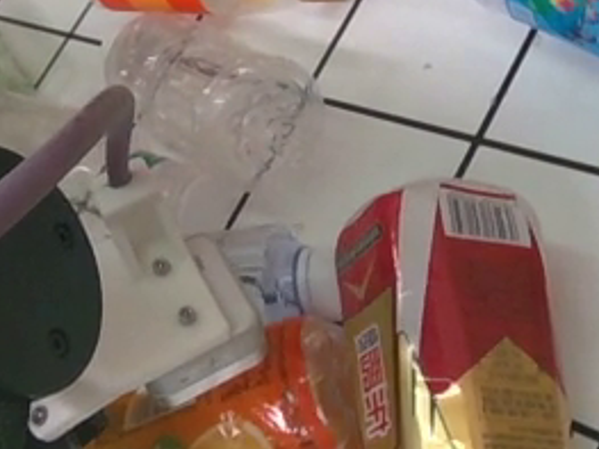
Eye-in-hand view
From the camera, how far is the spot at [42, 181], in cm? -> 16.1 centimetres
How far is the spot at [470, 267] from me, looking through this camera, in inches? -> 12.1 inches
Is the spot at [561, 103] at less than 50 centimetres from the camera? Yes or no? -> Yes
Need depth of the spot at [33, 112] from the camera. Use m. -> 0.536 metres
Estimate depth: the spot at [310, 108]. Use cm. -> 46.1 centimetres
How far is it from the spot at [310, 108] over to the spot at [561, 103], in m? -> 0.123 metres
